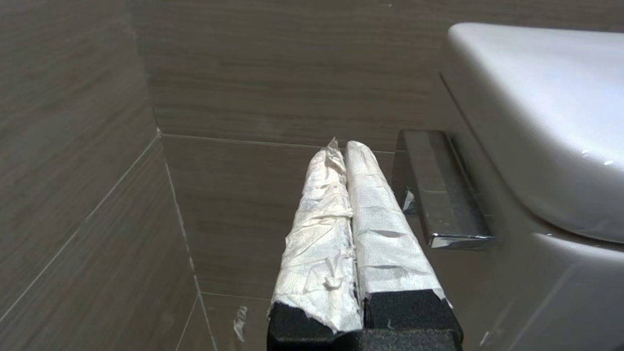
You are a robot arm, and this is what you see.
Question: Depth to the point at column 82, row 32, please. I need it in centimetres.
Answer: 29.9 centimetres or so.

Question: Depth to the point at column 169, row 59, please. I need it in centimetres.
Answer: 40.6 centimetres or so.

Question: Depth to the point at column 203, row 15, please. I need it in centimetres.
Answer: 37.9 centimetres or so.

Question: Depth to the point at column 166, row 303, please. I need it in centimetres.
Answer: 52.2 centimetres or so.

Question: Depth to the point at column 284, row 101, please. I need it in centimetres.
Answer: 43.6 centimetres or so.

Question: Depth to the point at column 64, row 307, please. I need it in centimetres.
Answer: 29.8 centimetres or so.

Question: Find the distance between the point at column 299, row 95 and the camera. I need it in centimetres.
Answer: About 43.1 centimetres from the camera.

